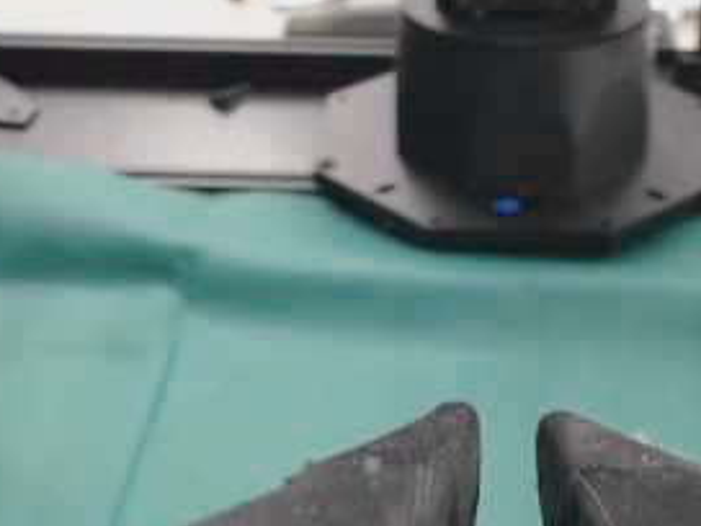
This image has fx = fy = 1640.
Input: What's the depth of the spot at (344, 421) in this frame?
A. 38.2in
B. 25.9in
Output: B
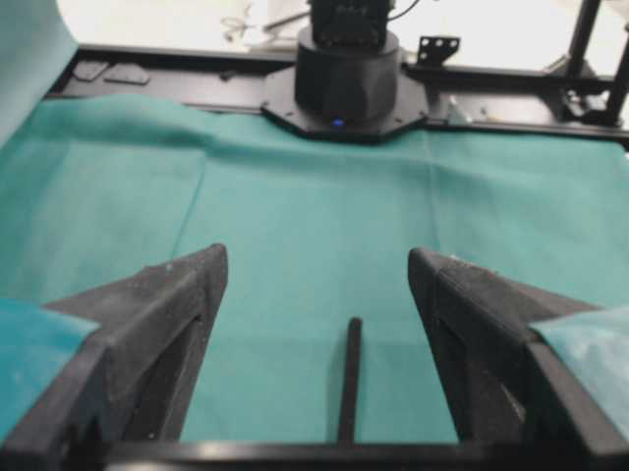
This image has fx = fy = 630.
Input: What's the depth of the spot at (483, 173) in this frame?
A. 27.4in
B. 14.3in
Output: A
